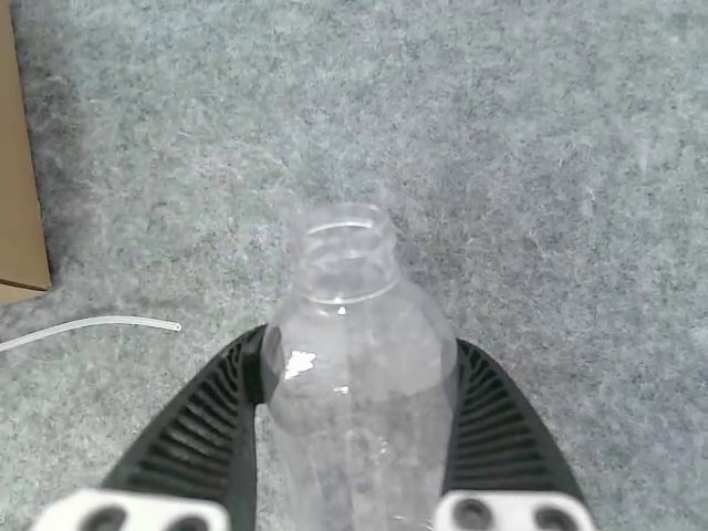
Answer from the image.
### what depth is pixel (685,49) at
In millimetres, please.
Around 233 mm

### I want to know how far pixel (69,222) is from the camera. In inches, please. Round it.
Around 9 in

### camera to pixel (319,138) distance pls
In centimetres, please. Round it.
Around 23 cm

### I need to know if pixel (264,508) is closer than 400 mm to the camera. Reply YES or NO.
YES

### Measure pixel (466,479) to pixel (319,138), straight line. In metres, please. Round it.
Around 0.18 m

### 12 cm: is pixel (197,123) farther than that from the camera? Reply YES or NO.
YES

